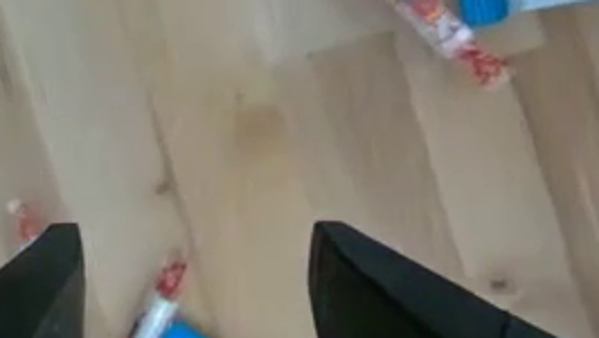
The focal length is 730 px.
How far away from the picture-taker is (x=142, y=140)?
0.878 ft

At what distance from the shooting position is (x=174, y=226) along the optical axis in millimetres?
273

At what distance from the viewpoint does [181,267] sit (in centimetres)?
27.4

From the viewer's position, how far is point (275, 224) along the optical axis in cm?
26.9

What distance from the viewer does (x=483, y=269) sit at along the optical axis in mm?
267

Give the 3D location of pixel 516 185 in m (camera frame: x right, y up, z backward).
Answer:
(0.069, -0.005, -0.261)

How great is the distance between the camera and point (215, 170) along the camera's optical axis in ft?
0.88

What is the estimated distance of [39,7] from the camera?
262mm

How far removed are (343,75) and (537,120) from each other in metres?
0.06

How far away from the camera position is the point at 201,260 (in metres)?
0.27

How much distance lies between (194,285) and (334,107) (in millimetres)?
84

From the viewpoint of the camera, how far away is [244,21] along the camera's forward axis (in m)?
0.26

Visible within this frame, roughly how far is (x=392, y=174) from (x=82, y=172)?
11.3 cm

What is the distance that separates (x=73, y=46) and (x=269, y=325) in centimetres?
12.7

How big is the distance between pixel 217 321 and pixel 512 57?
13.8cm

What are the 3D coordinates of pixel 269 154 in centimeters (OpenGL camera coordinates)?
(-1.2, 0.5, -26.5)

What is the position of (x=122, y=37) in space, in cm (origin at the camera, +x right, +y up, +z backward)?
(-6.5, 4.8, -26.1)
